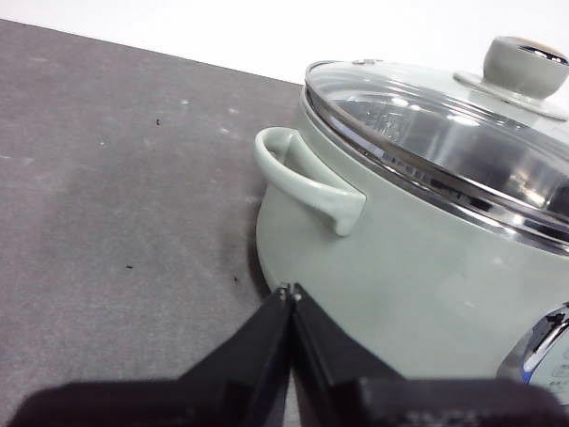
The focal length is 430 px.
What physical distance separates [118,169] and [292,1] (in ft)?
1.555

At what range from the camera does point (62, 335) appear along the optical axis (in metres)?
0.239

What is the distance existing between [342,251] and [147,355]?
12.5cm

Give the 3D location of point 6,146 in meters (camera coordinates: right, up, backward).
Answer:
(-0.239, 0.058, -0.372)

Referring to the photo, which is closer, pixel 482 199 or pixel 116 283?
pixel 482 199

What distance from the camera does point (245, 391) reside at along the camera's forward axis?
0.068 meters

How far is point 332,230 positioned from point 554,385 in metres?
0.145

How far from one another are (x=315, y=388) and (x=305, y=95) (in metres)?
0.201

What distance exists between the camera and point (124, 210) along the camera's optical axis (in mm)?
342

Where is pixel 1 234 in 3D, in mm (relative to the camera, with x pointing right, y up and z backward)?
(-188, -14, -288)

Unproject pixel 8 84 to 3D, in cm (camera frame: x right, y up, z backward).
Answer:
(-29.9, 14.0, -46.8)

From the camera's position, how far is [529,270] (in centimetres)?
18.8

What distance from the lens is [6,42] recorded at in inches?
22.27

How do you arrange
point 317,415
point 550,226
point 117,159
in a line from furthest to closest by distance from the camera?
point 117,159 → point 550,226 → point 317,415

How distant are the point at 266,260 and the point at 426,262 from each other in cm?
12.1

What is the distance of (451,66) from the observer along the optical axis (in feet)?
2.665

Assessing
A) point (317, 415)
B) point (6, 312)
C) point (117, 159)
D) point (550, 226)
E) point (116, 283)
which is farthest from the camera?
point (117, 159)

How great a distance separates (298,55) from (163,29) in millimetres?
231

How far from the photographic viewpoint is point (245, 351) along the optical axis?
0.293ft

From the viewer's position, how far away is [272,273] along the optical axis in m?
0.284

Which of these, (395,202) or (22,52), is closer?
(395,202)

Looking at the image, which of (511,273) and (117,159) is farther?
(117,159)

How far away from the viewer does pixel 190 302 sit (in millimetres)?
282
